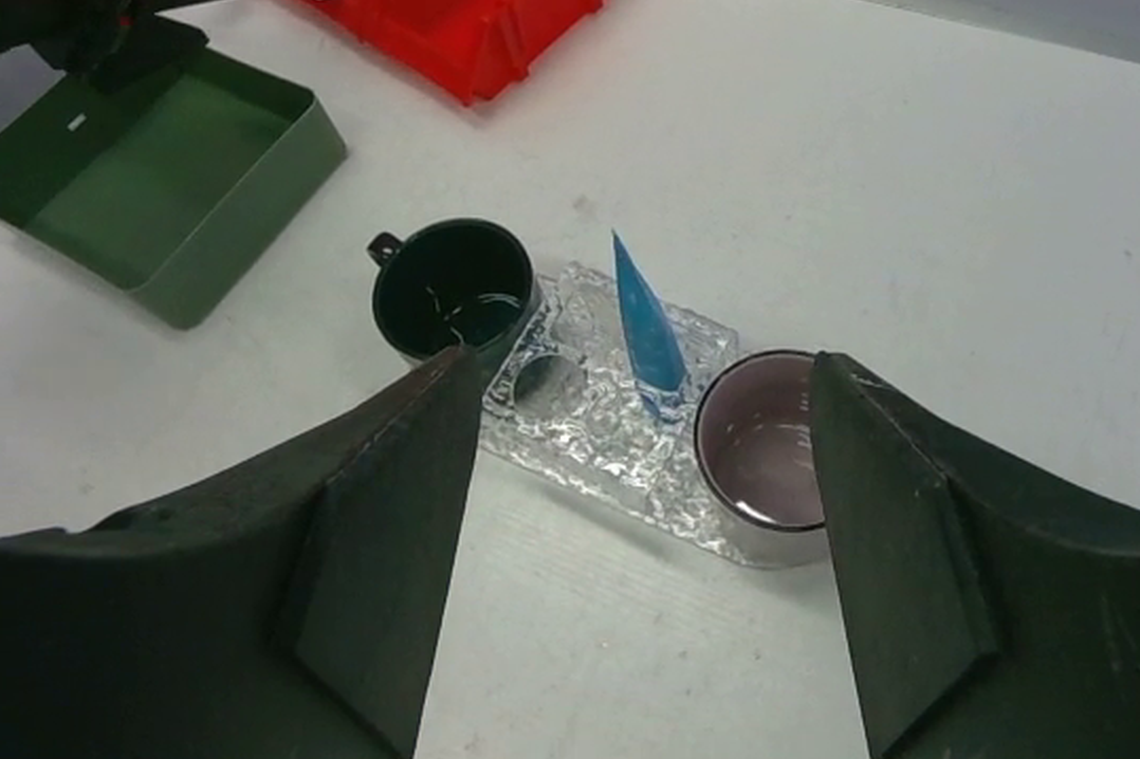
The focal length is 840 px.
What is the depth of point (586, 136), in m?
0.61
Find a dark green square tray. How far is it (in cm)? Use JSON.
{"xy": [166, 180], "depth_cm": 62.9}
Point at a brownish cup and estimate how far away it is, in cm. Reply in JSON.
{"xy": [754, 419], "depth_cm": 45.5}
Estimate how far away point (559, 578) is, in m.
0.45
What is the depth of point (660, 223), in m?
0.57
